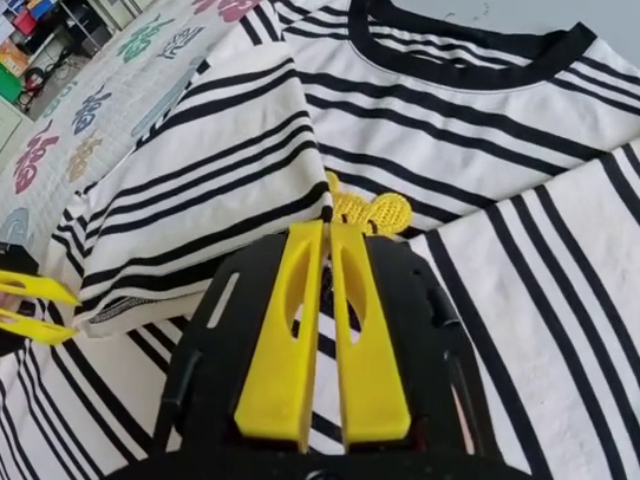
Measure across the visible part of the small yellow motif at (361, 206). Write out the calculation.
True span ≈ 4.8 cm
Edge pixels: (332, 197), (410, 222)
Span in pixels = √((410 − 332)² + (222 − 197)²) = 82 px
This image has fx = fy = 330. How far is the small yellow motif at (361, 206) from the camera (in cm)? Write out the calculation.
Depth = focal length × true span / span in pixels = 330 × 4.8 / 82 = 19.3 cm
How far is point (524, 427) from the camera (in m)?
0.126
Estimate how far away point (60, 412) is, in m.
0.211
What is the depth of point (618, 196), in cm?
15.2
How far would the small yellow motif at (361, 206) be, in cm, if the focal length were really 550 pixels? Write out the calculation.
Depth = focal length × true span / span in pixels = 550 × 4.8 / 82 = 32.2 cm
